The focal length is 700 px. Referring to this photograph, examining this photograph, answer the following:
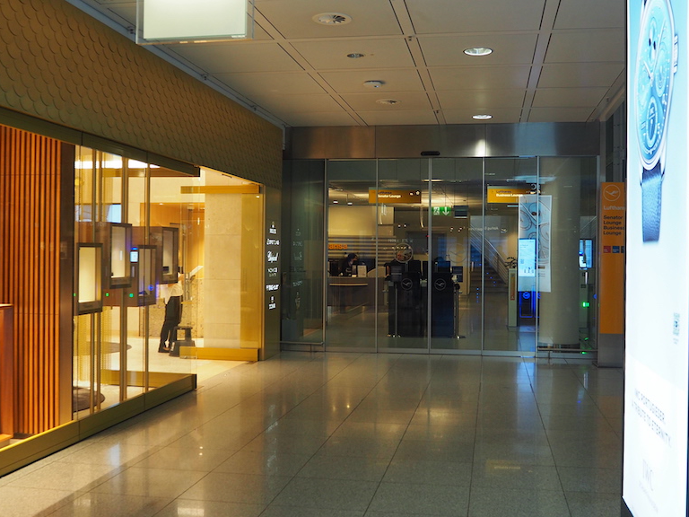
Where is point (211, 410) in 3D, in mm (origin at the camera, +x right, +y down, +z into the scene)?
(-1429, 1633, 7510)

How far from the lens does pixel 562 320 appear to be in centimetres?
1166

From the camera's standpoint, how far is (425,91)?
30.7ft

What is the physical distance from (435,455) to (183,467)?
2038 mm

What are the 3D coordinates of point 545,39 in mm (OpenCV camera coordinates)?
(2032, -2212, 6968)

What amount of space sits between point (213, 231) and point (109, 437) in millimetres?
5240

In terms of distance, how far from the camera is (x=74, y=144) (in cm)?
594

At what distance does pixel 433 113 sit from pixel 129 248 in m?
5.72

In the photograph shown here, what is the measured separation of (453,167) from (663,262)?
1013cm

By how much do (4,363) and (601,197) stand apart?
26.7ft

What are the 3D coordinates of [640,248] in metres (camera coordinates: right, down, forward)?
(1.00, -0.04, 2.34)

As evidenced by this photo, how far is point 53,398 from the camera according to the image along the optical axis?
592 centimetres

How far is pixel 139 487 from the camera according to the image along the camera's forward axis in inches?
196

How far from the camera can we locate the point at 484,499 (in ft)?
15.4

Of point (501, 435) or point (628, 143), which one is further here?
point (501, 435)

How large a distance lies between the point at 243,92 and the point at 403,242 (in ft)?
13.6

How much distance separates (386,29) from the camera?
676cm

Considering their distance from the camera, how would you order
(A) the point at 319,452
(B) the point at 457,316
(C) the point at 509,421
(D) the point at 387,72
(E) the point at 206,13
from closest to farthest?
1. (E) the point at 206,13
2. (A) the point at 319,452
3. (C) the point at 509,421
4. (D) the point at 387,72
5. (B) the point at 457,316

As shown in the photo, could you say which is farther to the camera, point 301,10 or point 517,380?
point 517,380

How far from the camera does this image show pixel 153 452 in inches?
231

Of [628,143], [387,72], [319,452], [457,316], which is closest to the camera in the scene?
[628,143]

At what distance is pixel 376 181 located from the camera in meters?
12.3
